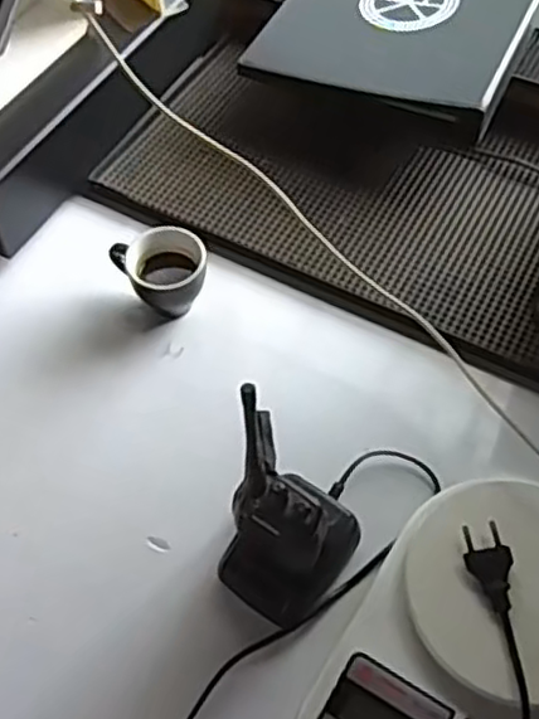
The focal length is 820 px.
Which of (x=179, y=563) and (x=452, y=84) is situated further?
(x=452, y=84)

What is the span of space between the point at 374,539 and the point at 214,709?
15.4cm

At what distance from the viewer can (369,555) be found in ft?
1.860

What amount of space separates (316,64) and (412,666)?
20.81 inches

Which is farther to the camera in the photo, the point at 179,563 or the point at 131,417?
the point at 131,417

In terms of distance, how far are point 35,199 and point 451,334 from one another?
37.5 cm

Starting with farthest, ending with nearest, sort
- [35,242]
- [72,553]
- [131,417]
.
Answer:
[35,242] > [131,417] > [72,553]

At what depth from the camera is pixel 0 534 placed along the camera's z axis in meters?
0.574

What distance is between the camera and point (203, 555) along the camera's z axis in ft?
1.873

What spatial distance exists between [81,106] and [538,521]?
1.653 ft

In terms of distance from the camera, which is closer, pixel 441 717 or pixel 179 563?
pixel 441 717

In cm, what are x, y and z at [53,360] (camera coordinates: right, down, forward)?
(-17.1, 0.1, 64.7)

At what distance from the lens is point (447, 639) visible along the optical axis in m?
0.508

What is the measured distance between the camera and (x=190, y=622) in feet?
1.783

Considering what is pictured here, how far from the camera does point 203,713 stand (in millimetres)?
512

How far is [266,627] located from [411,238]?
0.382 m

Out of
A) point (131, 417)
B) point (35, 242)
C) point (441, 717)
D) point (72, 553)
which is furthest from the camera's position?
point (35, 242)

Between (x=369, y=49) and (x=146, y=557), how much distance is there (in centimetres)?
49.8

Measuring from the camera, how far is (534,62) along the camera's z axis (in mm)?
807

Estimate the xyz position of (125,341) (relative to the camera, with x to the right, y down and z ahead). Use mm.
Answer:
(-118, -15, 667)

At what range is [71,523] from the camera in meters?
0.578

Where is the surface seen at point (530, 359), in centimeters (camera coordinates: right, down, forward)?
(21.0, 0.0, 65.5)

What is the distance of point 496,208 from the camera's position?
747 millimetres
